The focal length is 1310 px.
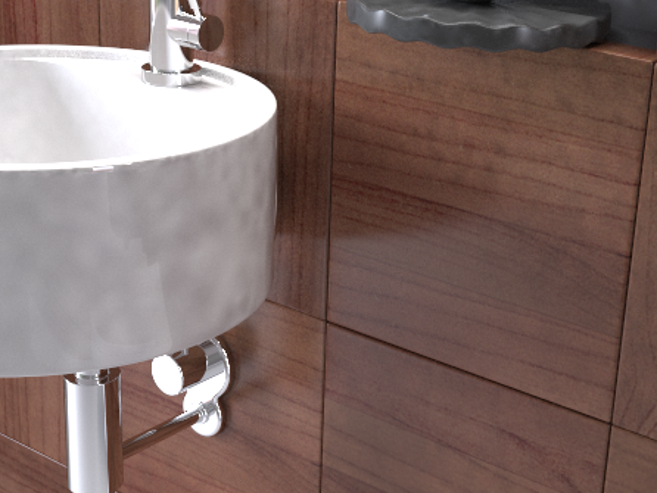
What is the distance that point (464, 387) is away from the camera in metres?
1.20

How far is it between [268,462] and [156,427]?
0.12m

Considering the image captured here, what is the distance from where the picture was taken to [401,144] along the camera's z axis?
1173mm

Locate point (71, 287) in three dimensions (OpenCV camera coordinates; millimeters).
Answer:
(-192, 31, 1002)

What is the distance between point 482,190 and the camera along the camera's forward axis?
1128mm

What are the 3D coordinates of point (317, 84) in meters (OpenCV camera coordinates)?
(-0.01, -0.15, 1.22)

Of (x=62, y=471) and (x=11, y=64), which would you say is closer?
(x=11, y=64)

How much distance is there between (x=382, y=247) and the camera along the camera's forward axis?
4.00ft

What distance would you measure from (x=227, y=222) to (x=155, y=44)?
255mm

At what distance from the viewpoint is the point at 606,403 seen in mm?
1103

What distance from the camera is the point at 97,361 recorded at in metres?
1.03

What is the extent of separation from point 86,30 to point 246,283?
1.41ft

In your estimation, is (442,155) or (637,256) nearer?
(637,256)

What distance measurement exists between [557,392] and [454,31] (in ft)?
1.12

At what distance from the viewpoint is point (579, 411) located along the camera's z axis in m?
1.12

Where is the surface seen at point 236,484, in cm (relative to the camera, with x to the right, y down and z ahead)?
(-10, 26, 144)

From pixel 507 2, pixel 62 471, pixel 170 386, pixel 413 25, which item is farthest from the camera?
pixel 62 471

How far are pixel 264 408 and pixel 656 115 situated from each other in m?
0.57

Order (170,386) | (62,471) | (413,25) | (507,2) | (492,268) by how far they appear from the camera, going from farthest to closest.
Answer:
(62,471) > (170,386) > (492,268) > (507,2) > (413,25)

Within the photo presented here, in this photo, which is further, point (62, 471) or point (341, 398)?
point (62, 471)

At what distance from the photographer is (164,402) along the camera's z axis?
1.48 meters

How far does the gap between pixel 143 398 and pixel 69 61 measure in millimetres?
403

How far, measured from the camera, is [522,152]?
109 cm
